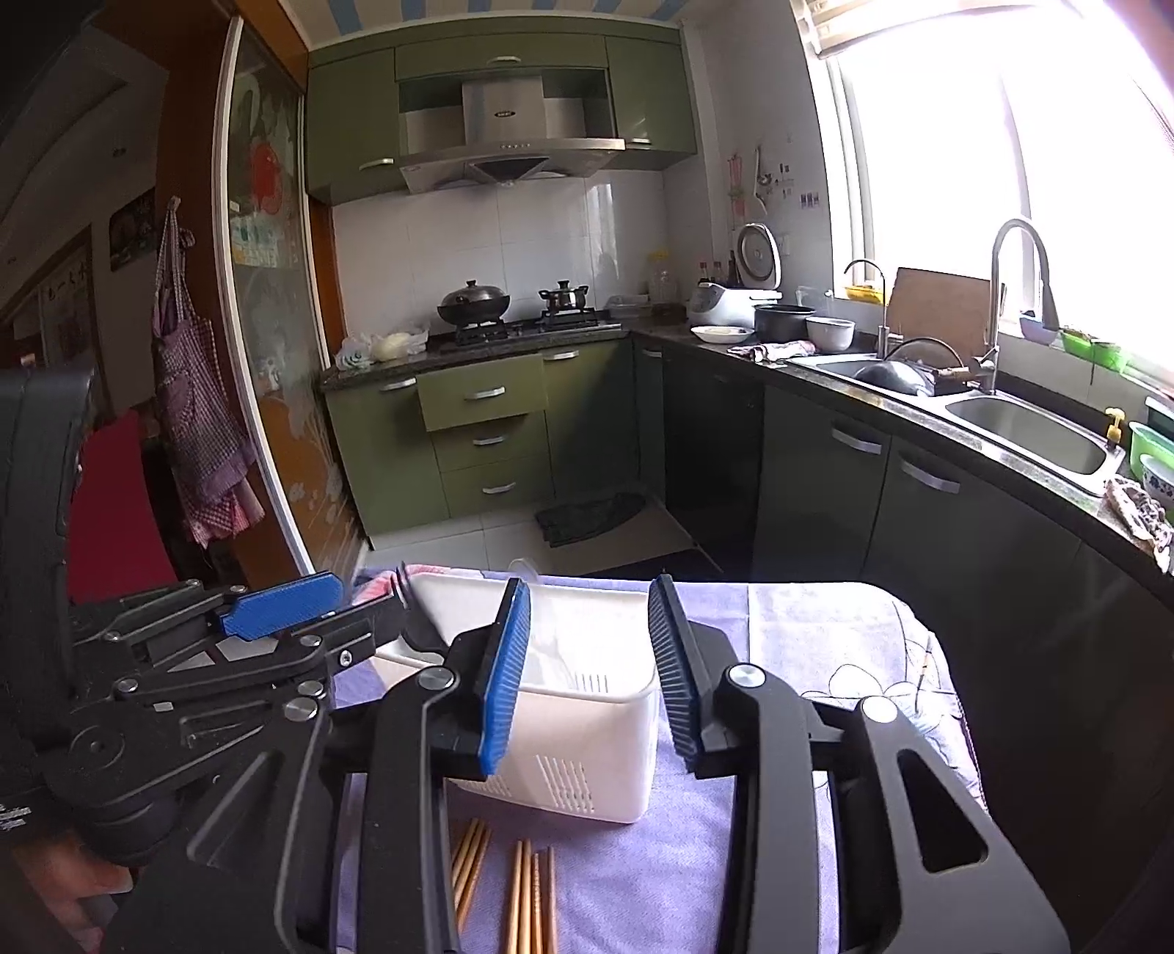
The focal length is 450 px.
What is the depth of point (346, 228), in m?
1.767
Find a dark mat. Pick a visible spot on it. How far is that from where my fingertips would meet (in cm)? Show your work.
Where the fingertips would meet: pixel (587, 609), depth ≈ 12.9 cm
Dark mat: pixel (594, 518), depth ≈ 199.2 cm
Forward = object depth - fingertip depth = 199.2 - 12.9 = 186.3 cm
Right of the fingertips ≈ 4.9 cm
Down from the fingertips ≈ 11.3 cm
Distance = sqrt(forward^2 + right^2 + down^2) = sqrt(186.3^2 + 4.9^2 + 11.3^2) = 186.7 cm
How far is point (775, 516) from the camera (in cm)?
111.0
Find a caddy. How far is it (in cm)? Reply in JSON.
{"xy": [587, 742], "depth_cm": 17.9}
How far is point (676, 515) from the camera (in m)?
1.814
